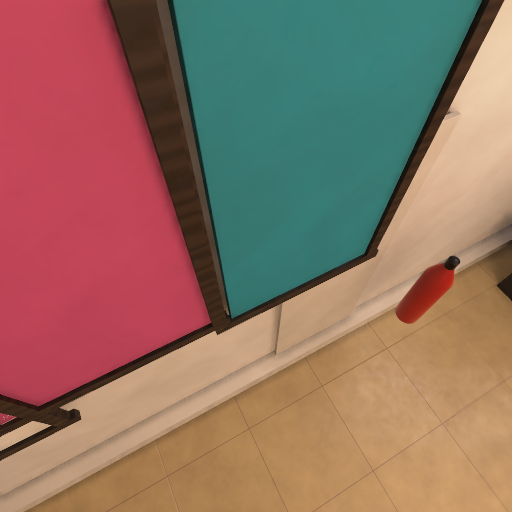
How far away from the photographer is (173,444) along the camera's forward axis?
197.7 centimetres

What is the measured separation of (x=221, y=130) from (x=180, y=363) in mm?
1207

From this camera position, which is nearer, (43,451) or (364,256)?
(364,256)

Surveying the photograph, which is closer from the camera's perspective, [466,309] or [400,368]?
[400,368]

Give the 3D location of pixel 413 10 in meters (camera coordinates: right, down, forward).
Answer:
(0.264, -0.411, 0.584)

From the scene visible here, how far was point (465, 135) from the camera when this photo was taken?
3.861 feet

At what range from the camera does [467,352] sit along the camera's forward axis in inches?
88.03

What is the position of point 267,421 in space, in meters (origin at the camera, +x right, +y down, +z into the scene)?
(0.067, 0.965, 2.035)

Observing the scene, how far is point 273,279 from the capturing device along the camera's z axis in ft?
3.764

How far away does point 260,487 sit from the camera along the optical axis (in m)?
1.864

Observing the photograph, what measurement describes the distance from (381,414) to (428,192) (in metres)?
1.351

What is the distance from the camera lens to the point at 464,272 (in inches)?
100.28

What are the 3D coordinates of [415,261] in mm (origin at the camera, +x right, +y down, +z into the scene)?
(971, 33, 2125)

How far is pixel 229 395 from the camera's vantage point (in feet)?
6.680

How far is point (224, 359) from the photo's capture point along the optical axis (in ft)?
5.904

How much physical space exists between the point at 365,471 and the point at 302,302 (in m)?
1.073

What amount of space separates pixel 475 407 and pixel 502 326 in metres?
0.608

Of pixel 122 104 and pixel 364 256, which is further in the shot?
pixel 364 256

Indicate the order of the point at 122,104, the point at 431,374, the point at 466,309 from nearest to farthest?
the point at 122,104 → the point at 431,374 → the point at 466,309

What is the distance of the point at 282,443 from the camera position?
1.974 meters

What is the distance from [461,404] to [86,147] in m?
2.386

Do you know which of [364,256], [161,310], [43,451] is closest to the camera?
[161,310]

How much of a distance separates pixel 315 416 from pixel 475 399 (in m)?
0.967
